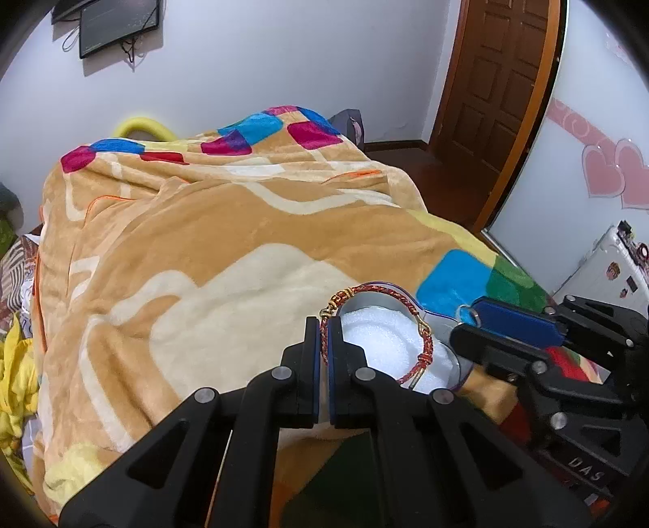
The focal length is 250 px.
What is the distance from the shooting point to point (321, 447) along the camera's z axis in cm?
12.1

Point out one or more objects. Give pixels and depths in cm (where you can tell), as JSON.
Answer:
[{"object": "red braided bracelet", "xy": [405, 325]}, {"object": "blanket-covered bed", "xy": [202, 228], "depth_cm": 21.7}]

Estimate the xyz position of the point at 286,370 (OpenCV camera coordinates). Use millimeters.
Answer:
(-13, 37, 79)

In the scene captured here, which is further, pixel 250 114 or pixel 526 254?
pixel 250 114

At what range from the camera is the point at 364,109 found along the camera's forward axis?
1429 millimetres

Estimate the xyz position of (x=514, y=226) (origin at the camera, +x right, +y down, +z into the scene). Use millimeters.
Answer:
(895, -166, 919)

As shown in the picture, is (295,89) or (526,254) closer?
(526,254)

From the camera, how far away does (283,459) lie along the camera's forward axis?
11.3cm

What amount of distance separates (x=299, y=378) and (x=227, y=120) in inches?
53.06

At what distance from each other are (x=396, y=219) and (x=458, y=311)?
132 millimetres

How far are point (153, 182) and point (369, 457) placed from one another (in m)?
0.480

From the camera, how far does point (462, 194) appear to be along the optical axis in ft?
4.911

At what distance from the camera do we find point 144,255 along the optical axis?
19.3 centimetres

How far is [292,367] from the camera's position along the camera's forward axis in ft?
0.279

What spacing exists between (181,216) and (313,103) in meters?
1.340

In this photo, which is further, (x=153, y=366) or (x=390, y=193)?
(x=390, y=193)

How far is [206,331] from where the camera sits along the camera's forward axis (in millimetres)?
171

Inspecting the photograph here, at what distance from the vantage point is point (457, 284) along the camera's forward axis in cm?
21.6
